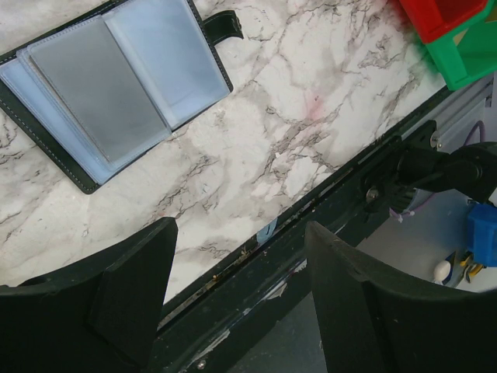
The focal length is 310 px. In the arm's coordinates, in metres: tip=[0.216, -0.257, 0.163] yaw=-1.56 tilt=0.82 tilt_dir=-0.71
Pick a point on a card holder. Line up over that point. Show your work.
Card holder: at (99, 89)
Where the gripper would land: (144, 172)
Gap right in the picture ~ -0.031 m
Gap up in the picture ~ 0.067 m
Picture right, in the arm's axes = (cos(yaw), sin(yaw)) = (cos(-1.56), sin(-1.56)) = (0.011, -1.000)
Picture up, in the arm's axes = (-sin(yaw), cos(yaw)) = (1.000, 0.011)
Move = gap right * picture right + gap up * picture up = -0.031 * (0.011, -1.000) + 0.067 * (1.000, 0.011) = (0.067, 0.032) m
New position = tip + move = (0.216, -0.257) + (0.067, 0.032) = (0.283, -0.225) m
Length of the move = sqrt(0.067**2 + 0.032**2) = 0.074 m
Lined up already (within 0.02 m)? 0.074 >= 0.02, so no
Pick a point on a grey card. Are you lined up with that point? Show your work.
Grey card: at (81, 61)
Where the gripper would land: (144, 172)
Gap right in the picture ~ -0.040 m
Gap up in the picture ~ 0.085 m
Picture right, in the arm's axes = (cos(yaw), sin(yaw)) = (cos(-1.56), sin(-1.56)) = (0.011, -1.000)
Picture up, in the arm's axes = (-sin(yaw), cos(yaw)) = (1.000, 0.011)
Move = gap right * picture right + gap up * picture up = -0.040 * (0.011, -1.000) + 0.085 * (1.000, 0.011) = (0.085, 0.041) m
New position = tip + move = (0.216, -0.257) + (0.085, 0.041) = (0.301, -0.216) m
Length of the move = sqrt(0.085**2 + 0.041**2) = 0.094 m
Lined up (within 0.02 m)? 0.094 >= 0.02, so no
